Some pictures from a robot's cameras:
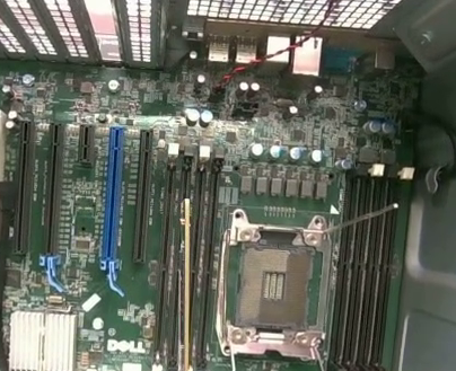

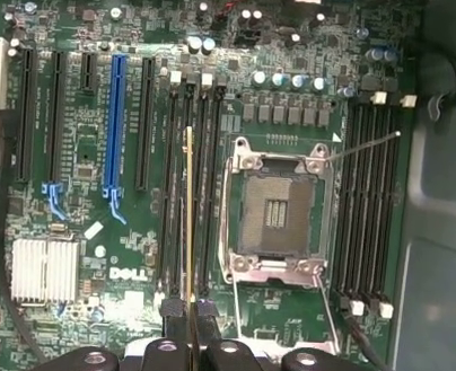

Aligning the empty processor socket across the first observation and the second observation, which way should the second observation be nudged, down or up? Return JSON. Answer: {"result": "down"}
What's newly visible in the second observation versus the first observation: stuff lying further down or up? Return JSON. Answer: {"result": "down"}
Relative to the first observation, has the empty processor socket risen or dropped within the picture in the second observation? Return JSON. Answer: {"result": "risen"}
